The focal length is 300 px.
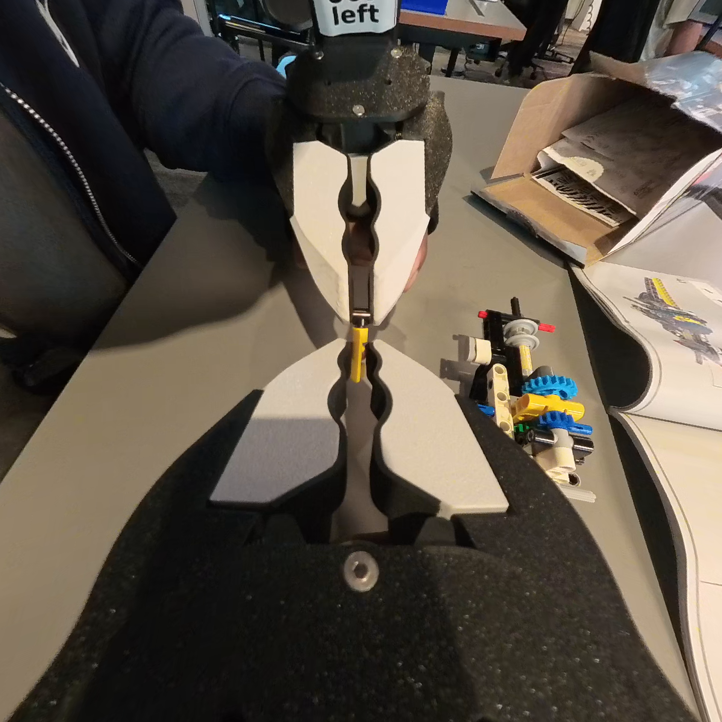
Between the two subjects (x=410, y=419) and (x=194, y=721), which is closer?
(x=194, y=721)

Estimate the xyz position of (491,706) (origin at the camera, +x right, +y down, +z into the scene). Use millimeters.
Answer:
(16, 43, 38)

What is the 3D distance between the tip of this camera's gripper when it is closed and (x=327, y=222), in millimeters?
57

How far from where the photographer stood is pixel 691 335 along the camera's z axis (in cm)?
20.0

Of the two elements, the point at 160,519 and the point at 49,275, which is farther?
the point at 49,275

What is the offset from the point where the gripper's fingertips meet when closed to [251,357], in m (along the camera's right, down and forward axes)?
(-0.071, 0.007, 0.052)

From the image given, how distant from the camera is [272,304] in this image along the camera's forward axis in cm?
22.2

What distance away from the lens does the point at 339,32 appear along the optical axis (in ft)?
0.51

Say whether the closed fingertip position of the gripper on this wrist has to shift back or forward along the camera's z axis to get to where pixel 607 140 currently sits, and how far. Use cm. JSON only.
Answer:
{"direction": "forward", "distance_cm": 18.2}

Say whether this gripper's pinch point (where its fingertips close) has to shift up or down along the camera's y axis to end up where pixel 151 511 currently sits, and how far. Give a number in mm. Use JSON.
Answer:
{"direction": "down", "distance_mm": 39}

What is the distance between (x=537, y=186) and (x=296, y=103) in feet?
1.03

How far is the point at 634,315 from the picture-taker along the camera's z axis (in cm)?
21.2

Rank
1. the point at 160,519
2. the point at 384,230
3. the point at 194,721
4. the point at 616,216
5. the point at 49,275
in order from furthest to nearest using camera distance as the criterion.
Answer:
1. the point at 616,216
2. the point at 49,275
3. the point at 384,230
4. the point at 160,519
5. the point at 194,721

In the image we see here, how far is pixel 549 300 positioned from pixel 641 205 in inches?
6.50

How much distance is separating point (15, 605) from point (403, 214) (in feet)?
0.77

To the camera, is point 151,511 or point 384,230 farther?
point 384,230

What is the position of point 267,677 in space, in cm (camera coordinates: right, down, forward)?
(-1.2, 4.1, 3.9)

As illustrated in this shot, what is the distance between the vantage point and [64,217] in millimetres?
179

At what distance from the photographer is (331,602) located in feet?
0.15

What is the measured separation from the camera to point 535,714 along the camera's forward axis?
0.04 metres

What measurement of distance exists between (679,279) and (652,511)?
0.23 meters

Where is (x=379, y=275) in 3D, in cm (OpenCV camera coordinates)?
(0.8, -3.8, 13.4)

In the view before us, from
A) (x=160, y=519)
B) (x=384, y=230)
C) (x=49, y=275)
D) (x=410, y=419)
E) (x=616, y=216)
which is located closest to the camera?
(x=160, y=519)

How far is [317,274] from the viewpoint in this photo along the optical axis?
138mm

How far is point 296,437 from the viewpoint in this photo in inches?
3.09

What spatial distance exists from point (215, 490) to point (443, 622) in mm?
49

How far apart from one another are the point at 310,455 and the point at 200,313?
0.18 metres
